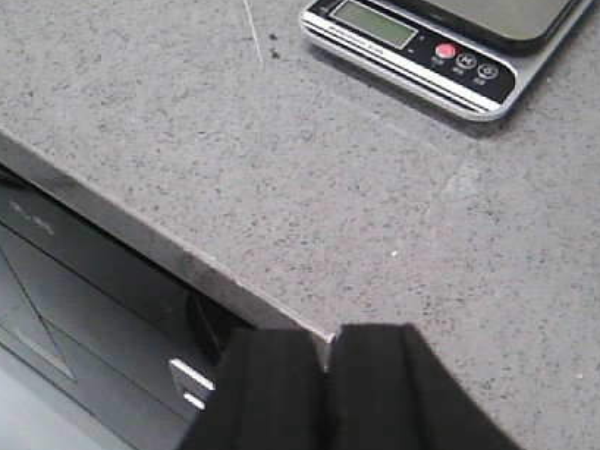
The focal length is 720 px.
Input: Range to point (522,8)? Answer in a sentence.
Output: The scene depth at point (522,8) is 446 mm.
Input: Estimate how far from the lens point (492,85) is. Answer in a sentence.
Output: By my estimate, point (492,85) is 426 mm from the camera.
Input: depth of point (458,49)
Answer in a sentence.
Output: The picture puts point (458,49) at a depth of 442 mm.
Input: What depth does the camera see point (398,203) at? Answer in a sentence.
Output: The scene depth at point (398,203) is 402 mm.
